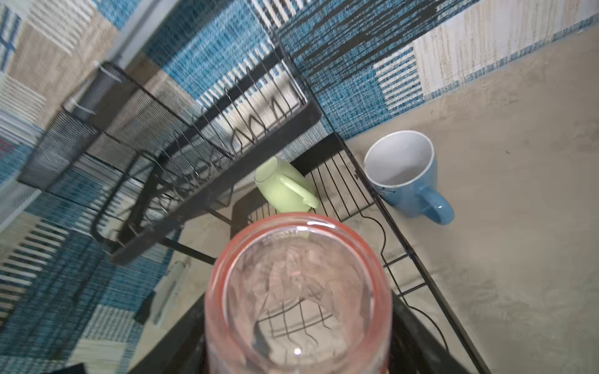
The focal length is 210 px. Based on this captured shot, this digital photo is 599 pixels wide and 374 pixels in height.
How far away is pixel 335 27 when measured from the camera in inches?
14.34

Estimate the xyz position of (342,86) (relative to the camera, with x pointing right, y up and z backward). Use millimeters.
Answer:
(97, 190, -436)

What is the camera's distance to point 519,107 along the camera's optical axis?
31.2 centimetres

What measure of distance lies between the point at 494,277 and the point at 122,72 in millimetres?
610

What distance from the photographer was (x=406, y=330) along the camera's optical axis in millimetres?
71

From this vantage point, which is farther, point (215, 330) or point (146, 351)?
point (146, 351)

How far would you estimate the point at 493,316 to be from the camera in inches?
8.62

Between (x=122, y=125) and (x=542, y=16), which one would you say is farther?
(x=122, y=125)

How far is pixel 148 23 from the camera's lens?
0.312 m

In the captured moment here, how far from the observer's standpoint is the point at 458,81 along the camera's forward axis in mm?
413

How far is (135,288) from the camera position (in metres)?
0.639

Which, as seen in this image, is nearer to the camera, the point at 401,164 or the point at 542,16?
the point at 401,164

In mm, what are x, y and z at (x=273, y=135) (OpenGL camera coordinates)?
(-19, 39, -177)

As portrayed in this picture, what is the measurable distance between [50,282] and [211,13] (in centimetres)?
68.1

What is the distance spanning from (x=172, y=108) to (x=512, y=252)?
2.072 feet

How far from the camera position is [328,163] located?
46.9 cm

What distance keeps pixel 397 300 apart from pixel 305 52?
0.416m
